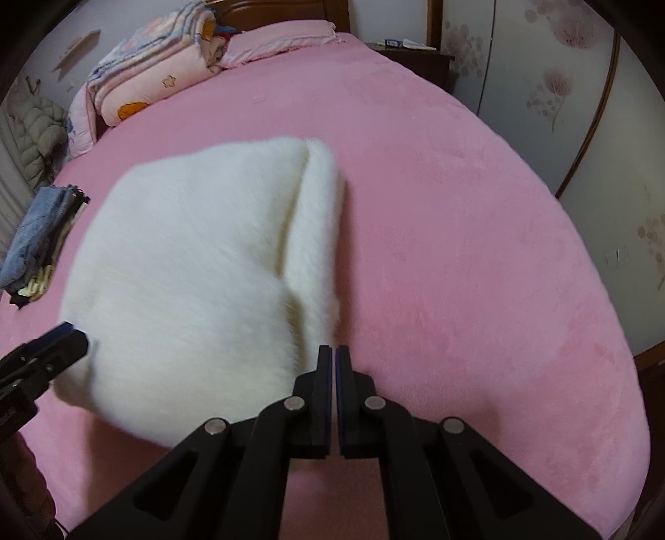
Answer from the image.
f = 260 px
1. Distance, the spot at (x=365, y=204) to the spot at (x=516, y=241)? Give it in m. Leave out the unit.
0.155
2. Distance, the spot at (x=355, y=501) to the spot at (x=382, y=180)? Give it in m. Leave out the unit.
0.281
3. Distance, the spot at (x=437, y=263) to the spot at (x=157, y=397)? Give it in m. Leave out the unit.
0.215
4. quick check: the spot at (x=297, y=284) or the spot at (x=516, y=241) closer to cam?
spot at (x=297, y=284)
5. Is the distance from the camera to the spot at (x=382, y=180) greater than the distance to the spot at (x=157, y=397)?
yes
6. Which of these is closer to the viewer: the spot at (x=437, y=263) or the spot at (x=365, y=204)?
spot at (x=437, y=263)
